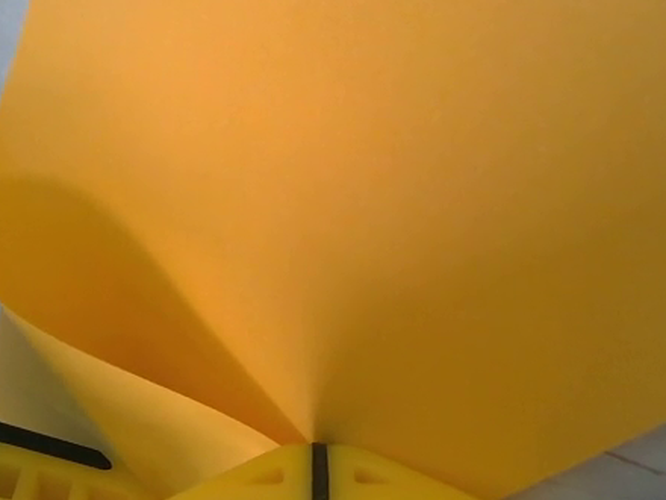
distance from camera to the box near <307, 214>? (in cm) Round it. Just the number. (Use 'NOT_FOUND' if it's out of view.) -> NOT_FOUND
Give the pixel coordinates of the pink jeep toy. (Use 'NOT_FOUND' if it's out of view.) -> NOT_FOUND
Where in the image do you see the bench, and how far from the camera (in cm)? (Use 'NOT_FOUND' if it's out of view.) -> NOT_FOUND
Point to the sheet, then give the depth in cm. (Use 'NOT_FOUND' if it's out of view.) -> <412, 161>, 6 centimetres
